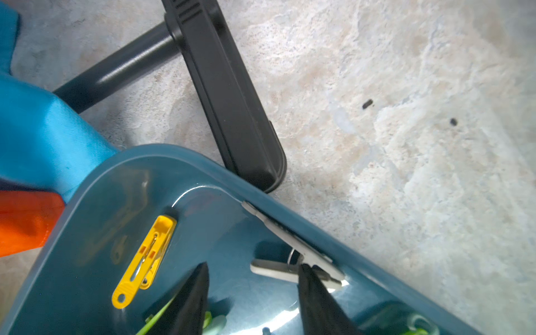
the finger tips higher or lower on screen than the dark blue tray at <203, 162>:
lower
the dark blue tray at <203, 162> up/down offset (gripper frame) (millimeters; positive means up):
53
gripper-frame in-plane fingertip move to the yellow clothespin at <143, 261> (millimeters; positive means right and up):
[-79, -25]
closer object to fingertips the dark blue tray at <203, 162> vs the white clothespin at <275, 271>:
white clothespin
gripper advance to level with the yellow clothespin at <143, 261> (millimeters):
26
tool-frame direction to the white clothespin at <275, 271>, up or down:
down
